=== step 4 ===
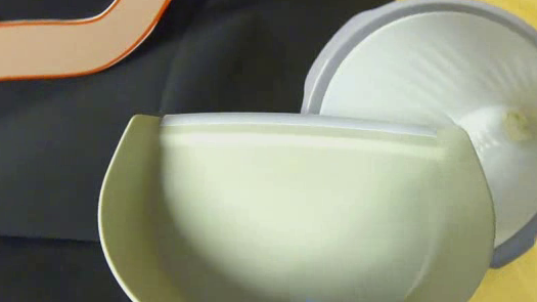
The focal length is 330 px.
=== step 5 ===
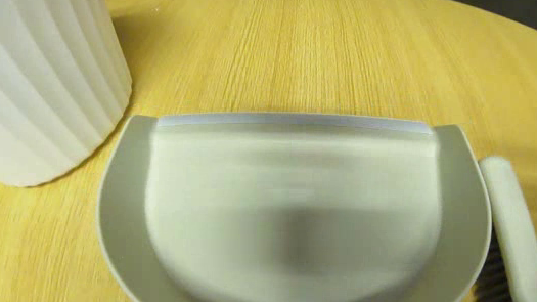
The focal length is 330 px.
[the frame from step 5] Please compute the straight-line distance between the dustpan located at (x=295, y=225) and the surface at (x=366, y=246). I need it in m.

About 0.039 m, straight-line.

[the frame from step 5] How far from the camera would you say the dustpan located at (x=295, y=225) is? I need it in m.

I'd estimate 0.161 m.

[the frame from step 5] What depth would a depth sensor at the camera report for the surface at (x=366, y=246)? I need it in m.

About 0.152 m from the camera.

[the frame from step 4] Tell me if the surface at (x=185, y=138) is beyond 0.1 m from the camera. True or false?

true

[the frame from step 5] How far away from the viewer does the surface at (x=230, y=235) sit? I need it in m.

The surface at (x=230, y=235) sits about 0.159 m away.

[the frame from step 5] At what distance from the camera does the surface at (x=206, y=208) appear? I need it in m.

Looks like 0.167 m.

